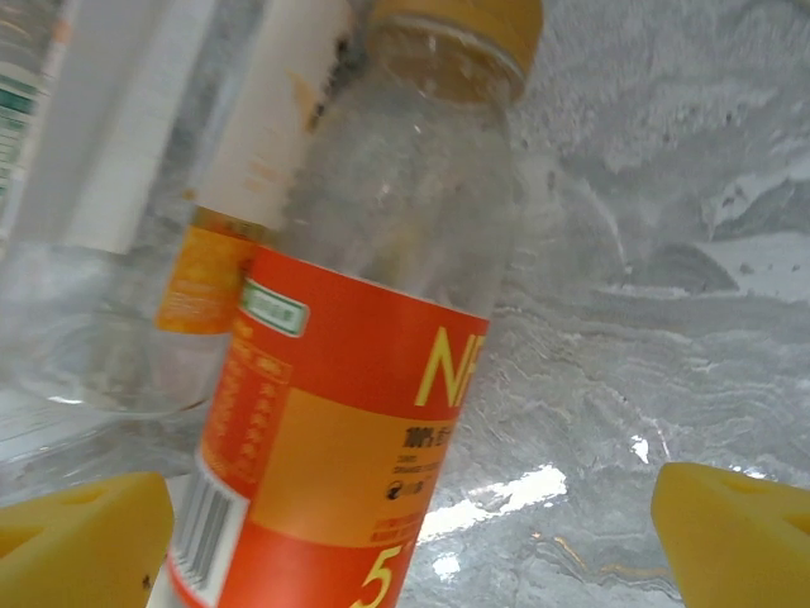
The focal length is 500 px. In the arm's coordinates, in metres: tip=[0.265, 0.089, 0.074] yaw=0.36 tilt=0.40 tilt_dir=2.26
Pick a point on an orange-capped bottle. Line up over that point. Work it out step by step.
Orange-capped bottle: at (368, 380)
Where the gripper would land: (417, 474)
Error right in the picture ≈ -0.008 m
Error up in the picture ≈ 0.021 m
Picture right, in the arm's axes = (cos(yaw), sin(yaw)) = (cos(0.36), sin(0.36)) = (0.936, 0.352)
Picture up, in the arm's axes = (-sin(yaw), cos(yaw)) = (-0.352, 0.936)
Move = error right × picture right + error up × picture up = -0.008 × (0.936, 0.352) + 0.021 × (-0.352, 0.936) = (-0.015, 0.017) m
Target = tip + move = (0.265, 0.089) + (-0.015, 0.017) = (0.250, 0.106) m
Distance to move = √((-0.015)² + 0.017²) = 0.023 m
Lined up before moving (within 0.02 m)? 0.023 ≥ 0.02, so no
